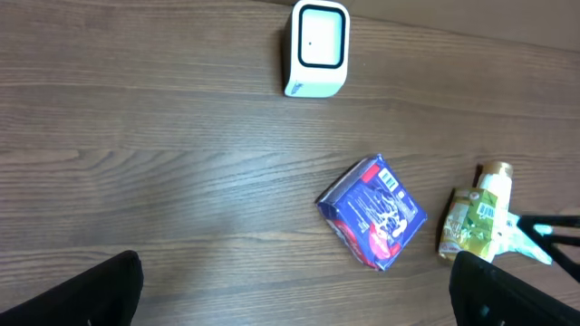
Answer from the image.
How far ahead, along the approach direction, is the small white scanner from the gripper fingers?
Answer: 38.1 cm.
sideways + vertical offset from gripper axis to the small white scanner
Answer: Right 3.3 cm, then up 3.2 cm.
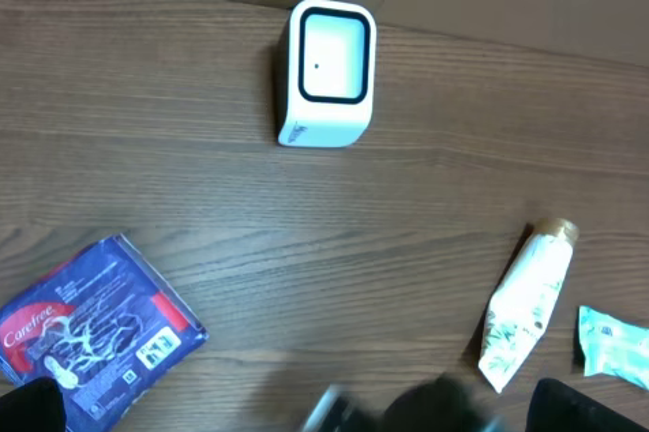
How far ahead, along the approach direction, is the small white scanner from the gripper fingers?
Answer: 38.4 cm.
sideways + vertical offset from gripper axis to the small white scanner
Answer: Right 3.2 cm, then up 4.4 cm.
